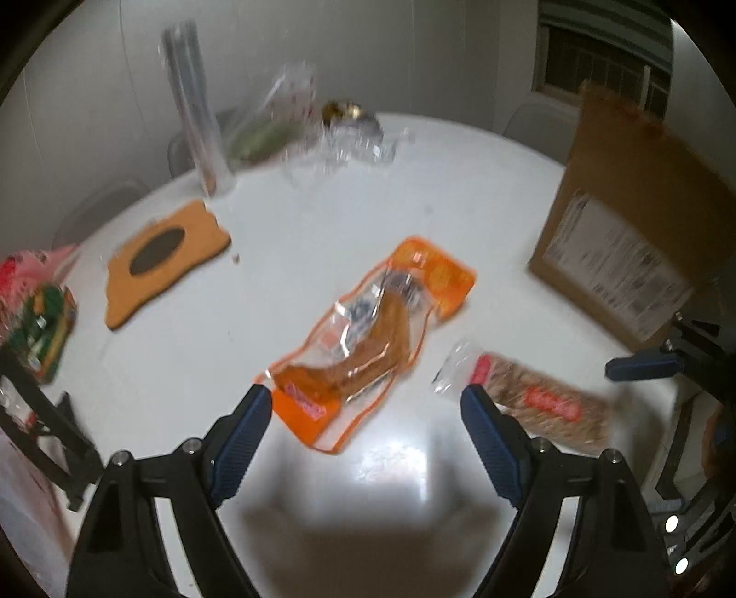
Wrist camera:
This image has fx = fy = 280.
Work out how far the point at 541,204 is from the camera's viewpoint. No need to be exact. 320mm
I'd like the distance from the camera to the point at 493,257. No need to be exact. 252mm
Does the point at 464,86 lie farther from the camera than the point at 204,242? yes
